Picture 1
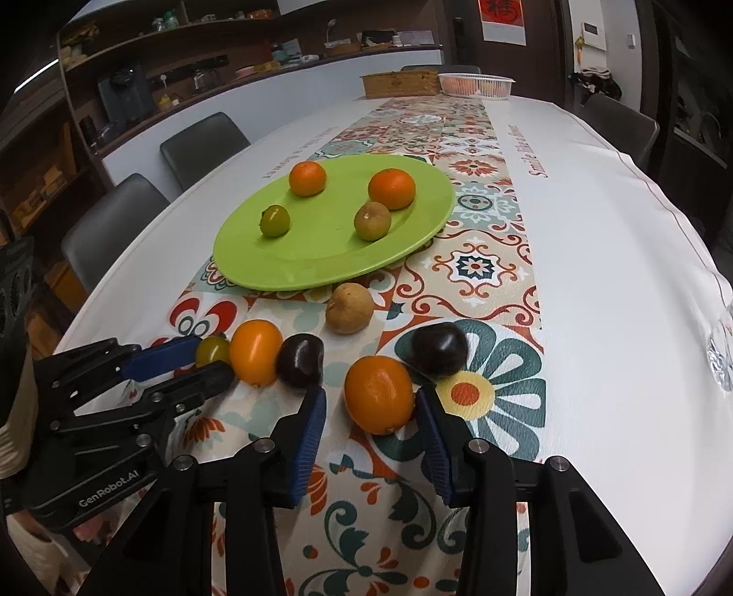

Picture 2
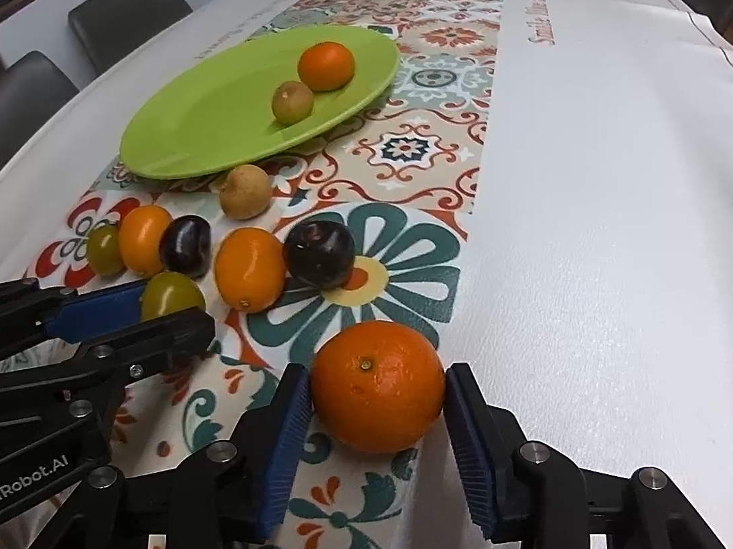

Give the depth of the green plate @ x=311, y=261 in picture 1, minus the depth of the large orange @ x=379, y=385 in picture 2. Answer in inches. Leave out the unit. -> 3.6
